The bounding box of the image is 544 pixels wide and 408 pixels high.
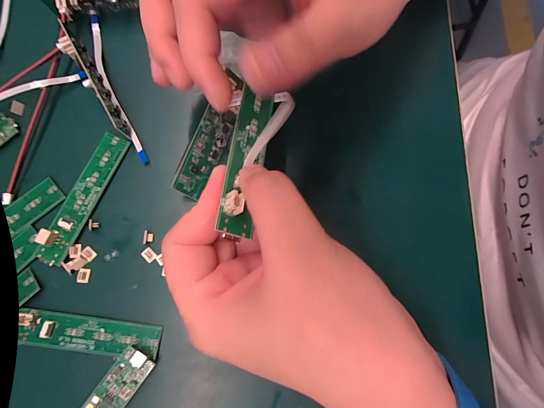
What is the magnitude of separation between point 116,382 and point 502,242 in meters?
0.237

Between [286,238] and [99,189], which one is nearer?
[286,238]

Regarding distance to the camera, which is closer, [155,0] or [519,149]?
[155,0]

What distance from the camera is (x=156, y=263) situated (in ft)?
0.601

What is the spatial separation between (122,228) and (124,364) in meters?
0.074

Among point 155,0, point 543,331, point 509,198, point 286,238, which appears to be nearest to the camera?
point 286,238

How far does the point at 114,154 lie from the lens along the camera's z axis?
0.639 feet

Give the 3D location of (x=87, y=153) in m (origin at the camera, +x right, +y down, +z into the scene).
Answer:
(-0.116, -0.032, 0.196)

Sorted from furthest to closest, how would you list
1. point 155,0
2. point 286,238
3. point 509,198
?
1. point 509,198
2. point 155,0
3. point 286,238

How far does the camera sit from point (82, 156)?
195 millimetres

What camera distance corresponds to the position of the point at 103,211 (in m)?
0.188

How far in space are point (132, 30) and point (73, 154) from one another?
0.097m

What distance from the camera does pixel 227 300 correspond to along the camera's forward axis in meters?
0.112

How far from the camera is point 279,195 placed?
4.55 inches

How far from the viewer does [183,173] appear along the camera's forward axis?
0.182 metres

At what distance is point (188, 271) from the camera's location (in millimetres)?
121

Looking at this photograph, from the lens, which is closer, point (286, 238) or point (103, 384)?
point (286, 238)

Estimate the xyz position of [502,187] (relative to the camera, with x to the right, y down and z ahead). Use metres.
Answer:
(0.141, -0.010, 0.190)

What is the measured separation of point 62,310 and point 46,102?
0.427ft

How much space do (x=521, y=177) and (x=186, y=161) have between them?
0.190 metres

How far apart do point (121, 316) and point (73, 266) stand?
41 mm

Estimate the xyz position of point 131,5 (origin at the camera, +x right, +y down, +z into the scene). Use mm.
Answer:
(-97, -138, 216)

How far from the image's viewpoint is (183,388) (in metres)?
0.168
